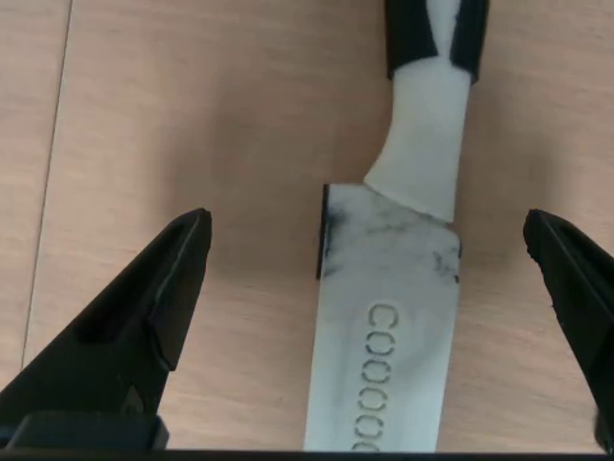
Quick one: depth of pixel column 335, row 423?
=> The range from the camera to pixel column 335, row 423 is 14.3 cm.
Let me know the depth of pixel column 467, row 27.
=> The camera depth at pixel column 467, row 27 is 13.0 cm.
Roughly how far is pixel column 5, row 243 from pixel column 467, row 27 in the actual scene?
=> The distance of pixel column 5, row 243 from pixel column 467, row 27 is about 17.7 cm.
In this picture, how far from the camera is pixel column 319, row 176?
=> Pixel column 319, row 176 sits 15.1 cm from the camera.
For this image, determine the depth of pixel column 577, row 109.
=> Pixel column 577, row 109 has a depth from the camera of 14.5 cm.
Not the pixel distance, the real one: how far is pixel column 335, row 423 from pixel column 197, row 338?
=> distance from pixel column 335, row 423 to pixel column 197, row 338 is roughly 5.8 cm
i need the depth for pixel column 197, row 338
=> The range from the camera to pixel column 197, row 338 is 15.5 cm.
